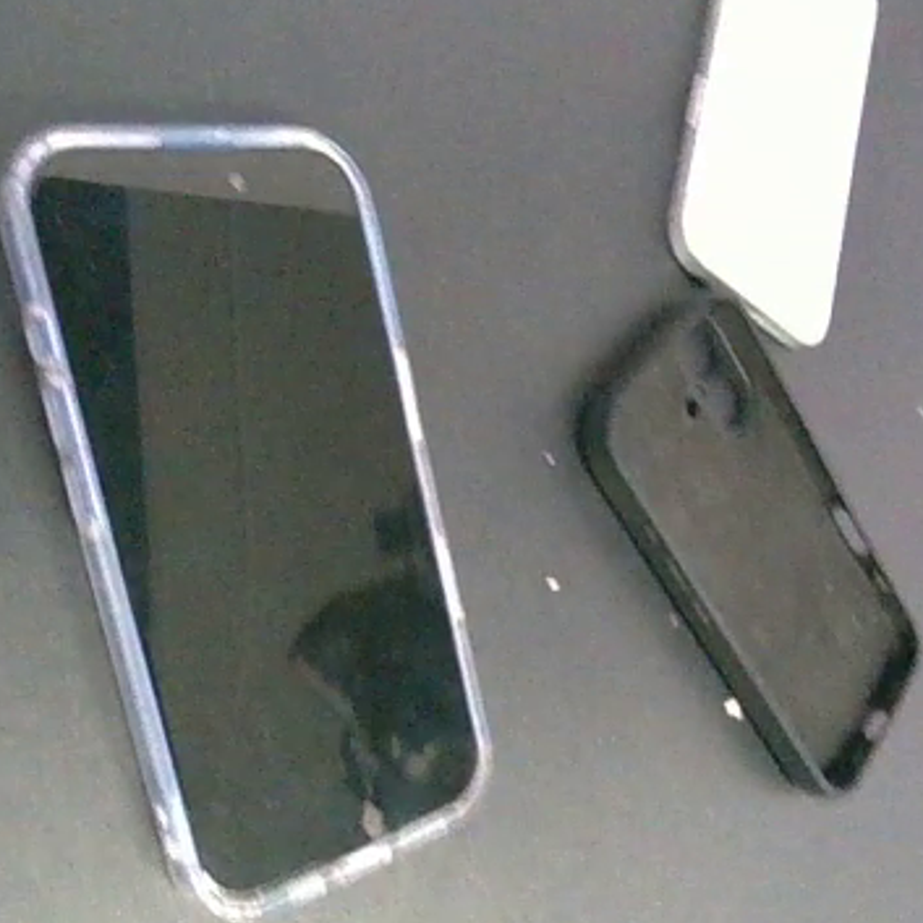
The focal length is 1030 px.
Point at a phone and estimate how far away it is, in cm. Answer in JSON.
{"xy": [202, 281], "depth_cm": 19.9}
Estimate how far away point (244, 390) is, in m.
0.20
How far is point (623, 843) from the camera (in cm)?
27.4
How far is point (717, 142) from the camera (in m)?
0.30
